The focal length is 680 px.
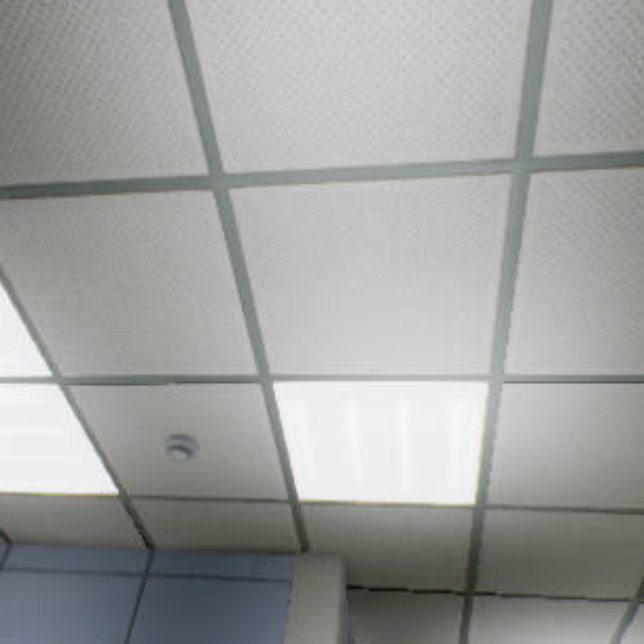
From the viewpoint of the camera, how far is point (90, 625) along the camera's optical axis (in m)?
3.87

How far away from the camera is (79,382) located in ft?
10.4

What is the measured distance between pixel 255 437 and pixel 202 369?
0.51m

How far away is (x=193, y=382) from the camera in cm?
311

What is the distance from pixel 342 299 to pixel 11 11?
143cm

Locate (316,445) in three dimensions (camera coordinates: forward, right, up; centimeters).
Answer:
(333, -3, -62)

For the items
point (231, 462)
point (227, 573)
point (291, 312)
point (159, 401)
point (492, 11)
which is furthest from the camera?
point (227, 573)

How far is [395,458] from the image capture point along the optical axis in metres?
3.34

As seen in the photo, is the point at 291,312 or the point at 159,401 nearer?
the point at 291,312

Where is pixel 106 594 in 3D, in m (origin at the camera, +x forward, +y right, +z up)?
(4.02, -1.33, -1.69)

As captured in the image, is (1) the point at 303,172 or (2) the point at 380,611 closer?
(1) the point at 303,172

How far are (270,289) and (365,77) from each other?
0.90 meters

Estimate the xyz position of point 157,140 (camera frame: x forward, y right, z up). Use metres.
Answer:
(2.29, -0.55, 0.59)

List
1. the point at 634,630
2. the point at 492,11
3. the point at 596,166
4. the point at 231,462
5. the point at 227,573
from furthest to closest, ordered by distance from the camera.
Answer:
the point at 634,630
the point at 227,573
the point at 231,462
the point at 596,166
the point at 492,11

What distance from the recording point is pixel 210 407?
3.20m

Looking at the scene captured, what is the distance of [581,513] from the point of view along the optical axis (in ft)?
11.5

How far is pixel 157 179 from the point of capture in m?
2.40

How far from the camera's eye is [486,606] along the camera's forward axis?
4.34 m

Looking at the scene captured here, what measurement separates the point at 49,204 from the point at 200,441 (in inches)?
56.1

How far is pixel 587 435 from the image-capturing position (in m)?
3.09

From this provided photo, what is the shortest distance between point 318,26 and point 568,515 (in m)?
2.74

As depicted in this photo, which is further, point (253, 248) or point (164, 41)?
point (253, 248)

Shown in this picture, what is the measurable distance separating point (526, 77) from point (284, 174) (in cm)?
80
